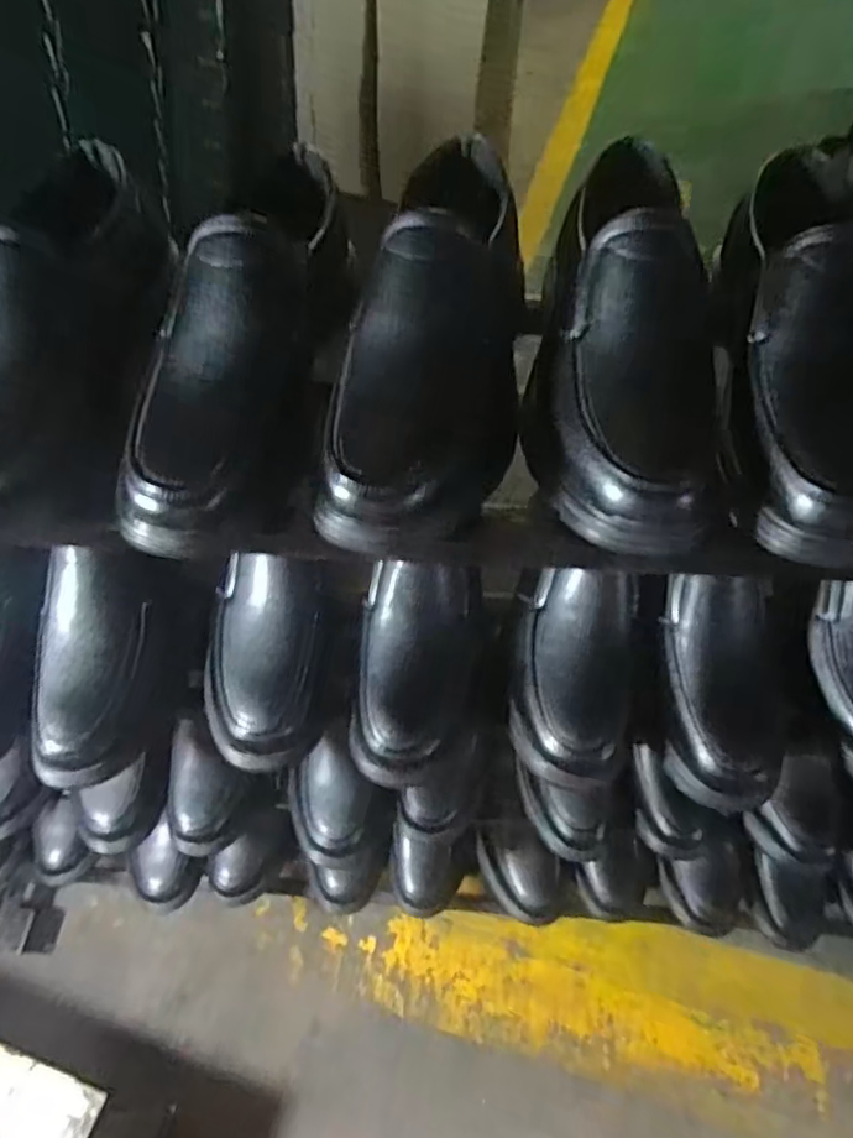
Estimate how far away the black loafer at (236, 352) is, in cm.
41.3
